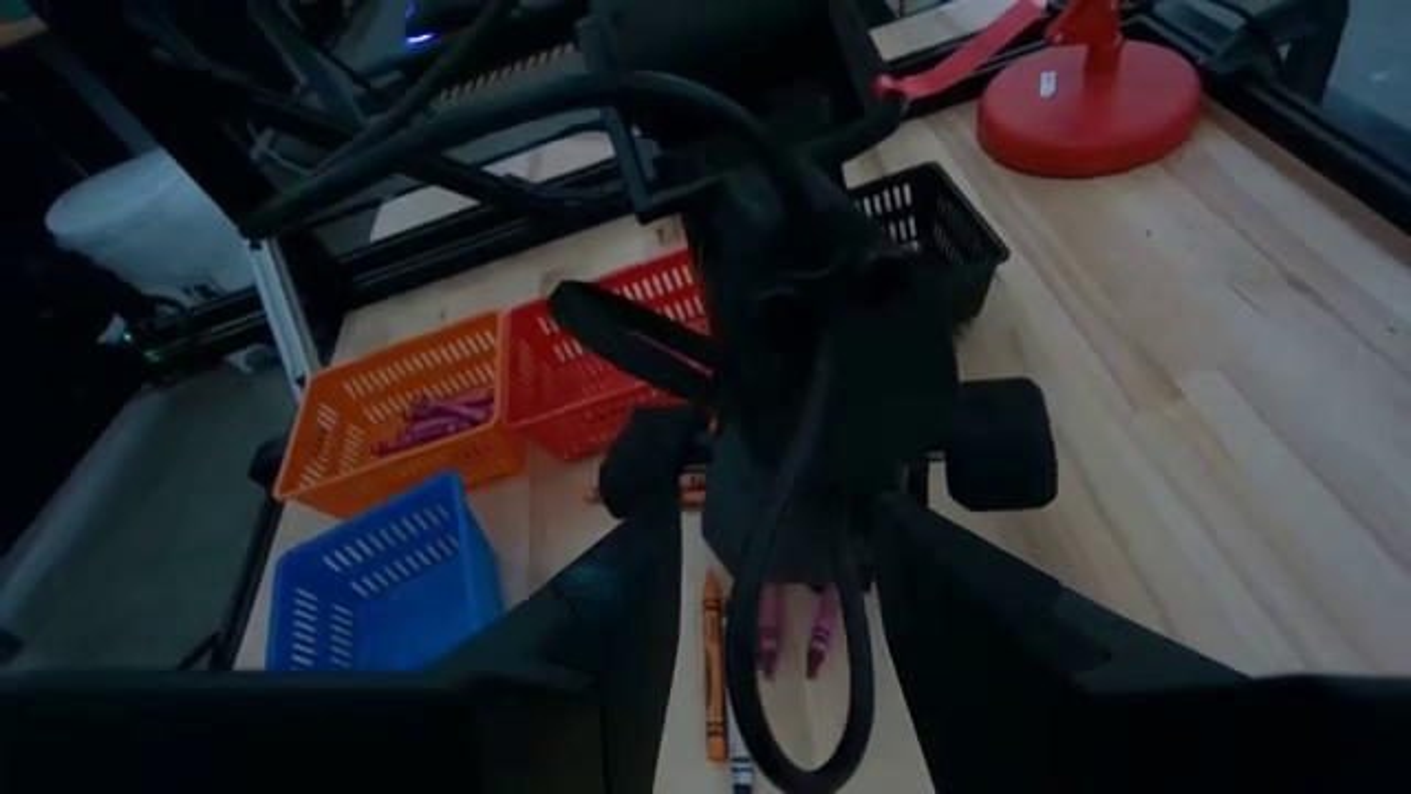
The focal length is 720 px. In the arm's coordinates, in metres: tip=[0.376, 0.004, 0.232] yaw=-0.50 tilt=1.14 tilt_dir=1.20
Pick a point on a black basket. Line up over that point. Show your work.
Black basket: pixel (913, 199)
Spot straight below the gripper: below the image
Offset right in the image: about 0.074 m
Offset up in the image: about 0.364 m
Image right, in the arm's axes = (cos(yaw), sin(yaw)) = (cos(-0.50), sin(-0.50)) = (0.878, -0.479)
Image up, in the arm's axes = (-sin(yaw), cos(yaw)) = (0.479, 0.878)
Move = offset right * image right + offset up * image up = 0.074 * (0.878, -0.479) + 0.364 * (0.479, 0.878) = (0.239, 0.284) m
Goal = tip + move = (0.376, 0.004) + (0.239, 0.284) = (0.615, 0.288) m
Distance to move = sqrt(0.239^2 + 0.284^2) = 0.371 m
Lined up already (within 0.02 m)? 0.371 >= 0.02, so no
